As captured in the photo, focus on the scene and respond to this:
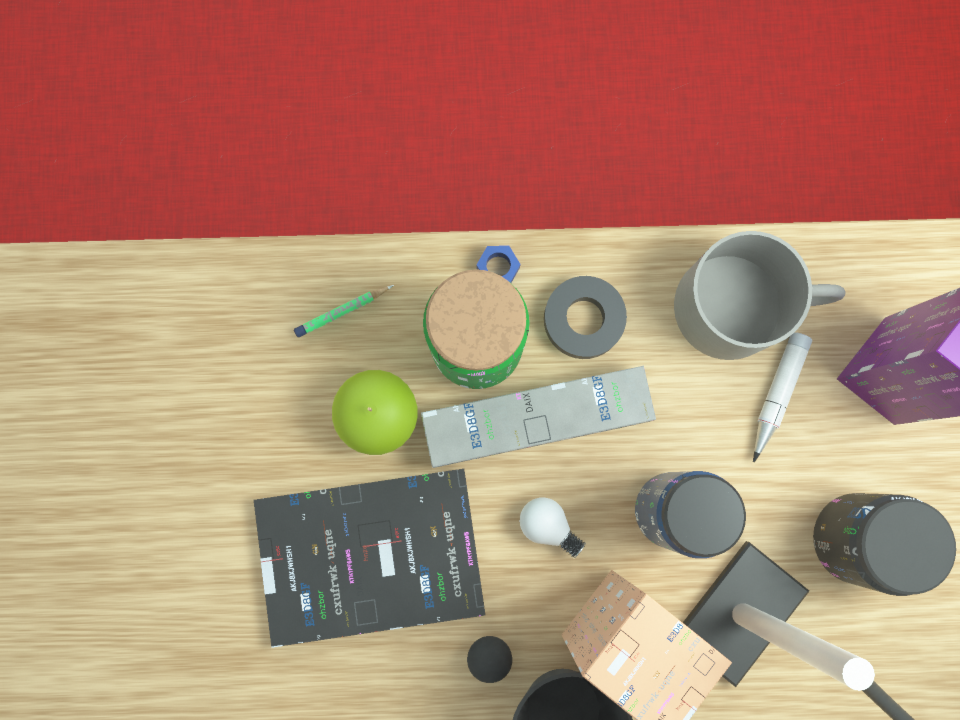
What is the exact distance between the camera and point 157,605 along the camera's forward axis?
85.4 cm

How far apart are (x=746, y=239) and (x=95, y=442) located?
0.56 meters

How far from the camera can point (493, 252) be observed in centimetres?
87.0

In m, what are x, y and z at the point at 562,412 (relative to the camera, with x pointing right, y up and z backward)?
(0.067, -0.042, -0.835)

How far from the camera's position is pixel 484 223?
1.65 metres

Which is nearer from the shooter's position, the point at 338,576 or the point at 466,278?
the point at 466,278

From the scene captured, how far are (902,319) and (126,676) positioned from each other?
690 mm

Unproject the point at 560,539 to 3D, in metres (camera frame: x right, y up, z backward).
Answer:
(0.065, -0.144, -0.832)

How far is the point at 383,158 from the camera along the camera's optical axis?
1661 mm

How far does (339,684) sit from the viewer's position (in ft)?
2.78

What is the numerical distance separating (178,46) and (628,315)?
1118 millimetres

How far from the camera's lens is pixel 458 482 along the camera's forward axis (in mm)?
853

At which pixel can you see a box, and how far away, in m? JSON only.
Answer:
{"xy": [642, 653], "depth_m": 0.671}

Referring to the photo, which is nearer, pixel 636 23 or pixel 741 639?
pixel 741 639

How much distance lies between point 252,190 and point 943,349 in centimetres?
121.2

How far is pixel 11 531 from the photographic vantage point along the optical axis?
0.86m

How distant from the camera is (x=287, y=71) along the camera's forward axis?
1.68m

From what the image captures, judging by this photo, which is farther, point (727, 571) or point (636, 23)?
point (636, 23)
